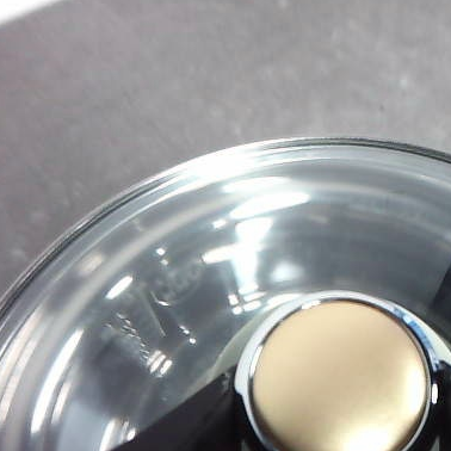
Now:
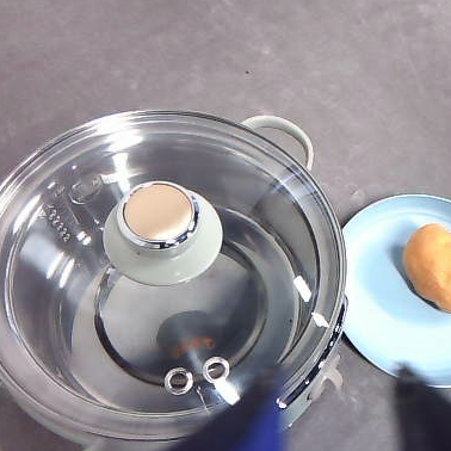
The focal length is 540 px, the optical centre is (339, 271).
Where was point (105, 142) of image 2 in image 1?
[217, 206]
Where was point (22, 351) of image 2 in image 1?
out of view
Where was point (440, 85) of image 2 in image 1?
out of view
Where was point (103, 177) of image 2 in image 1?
[207, 257]
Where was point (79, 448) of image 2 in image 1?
out of view
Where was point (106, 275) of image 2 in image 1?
hidden
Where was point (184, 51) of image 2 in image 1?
[300, 85]
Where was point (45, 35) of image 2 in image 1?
[127, 69]
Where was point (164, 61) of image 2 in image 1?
[275, 97]
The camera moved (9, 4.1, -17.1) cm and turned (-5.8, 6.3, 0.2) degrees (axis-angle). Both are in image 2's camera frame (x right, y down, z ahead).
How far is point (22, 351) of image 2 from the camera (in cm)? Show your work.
Same point in image 1: out of view, so can't triangulate
Depth by eye ~ 33.6 cm
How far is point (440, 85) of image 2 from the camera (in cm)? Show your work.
Same point in image 1: out of view, so can't triangulate
Depth by eye ~ 65.6 cm
